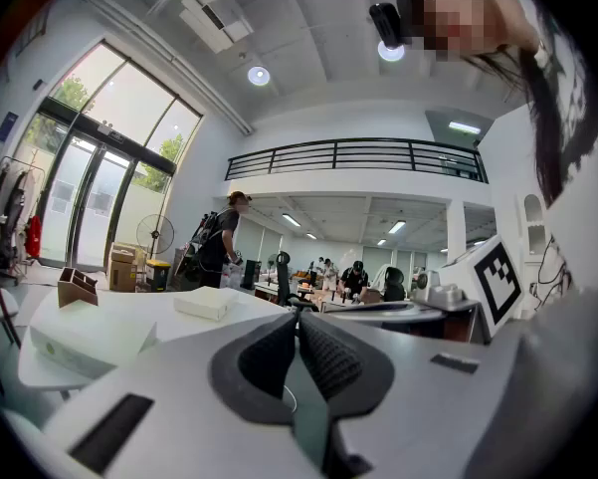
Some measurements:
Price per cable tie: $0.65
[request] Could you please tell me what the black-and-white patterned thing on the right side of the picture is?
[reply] It is a square marker with a blocky black-and-white pattern, on a white panel.
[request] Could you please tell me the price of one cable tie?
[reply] One cable tie costs $0.65.
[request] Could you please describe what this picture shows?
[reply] A wide-angle view of a bright, high-ceilinged workspace with pale tables in front, tall glass doors on the left, an upper level across the back and several people around the room.
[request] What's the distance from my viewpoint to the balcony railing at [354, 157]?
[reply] 2.65 m.
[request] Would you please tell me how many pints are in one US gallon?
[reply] There are 8 US pints in one US gallon.
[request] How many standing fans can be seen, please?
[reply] One fan
